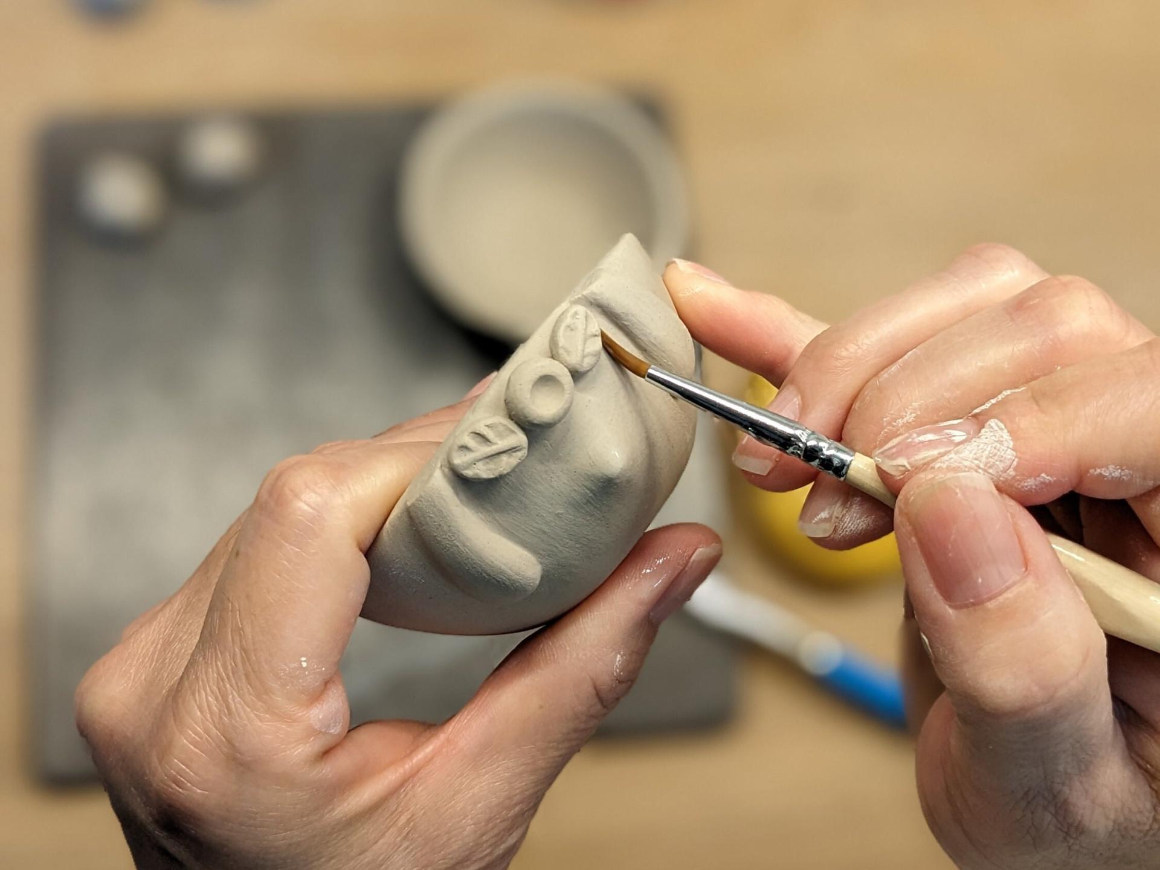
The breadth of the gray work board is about 27.0 cm.
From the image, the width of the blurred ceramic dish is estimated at 8.8 cm.
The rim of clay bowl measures 8.6 cm across.
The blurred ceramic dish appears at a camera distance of 49.1 cm.
